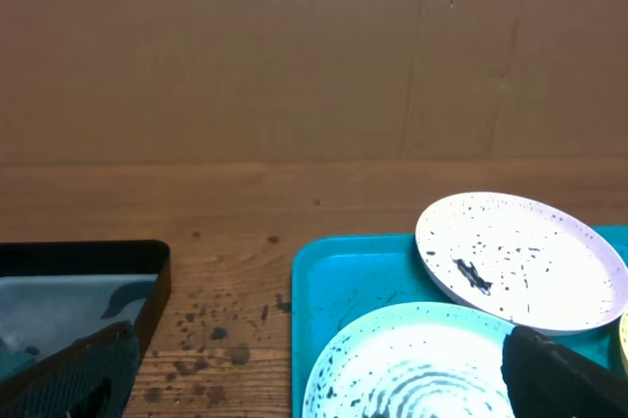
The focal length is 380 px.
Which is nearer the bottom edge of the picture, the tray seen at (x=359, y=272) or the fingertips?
The fingertips.
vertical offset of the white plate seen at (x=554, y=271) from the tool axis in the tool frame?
Down: 13.6 cm.
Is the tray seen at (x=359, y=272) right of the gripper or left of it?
Right.
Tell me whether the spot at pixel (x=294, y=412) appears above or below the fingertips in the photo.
Below.
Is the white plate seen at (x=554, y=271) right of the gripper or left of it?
Right.
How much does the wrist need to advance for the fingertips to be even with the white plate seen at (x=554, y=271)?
About 22.3 cm.
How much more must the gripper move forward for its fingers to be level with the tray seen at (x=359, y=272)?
About 23.4 cm.
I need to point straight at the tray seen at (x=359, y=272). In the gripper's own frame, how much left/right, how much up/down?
Right: 3.8 cm, down: 14.5 cm.
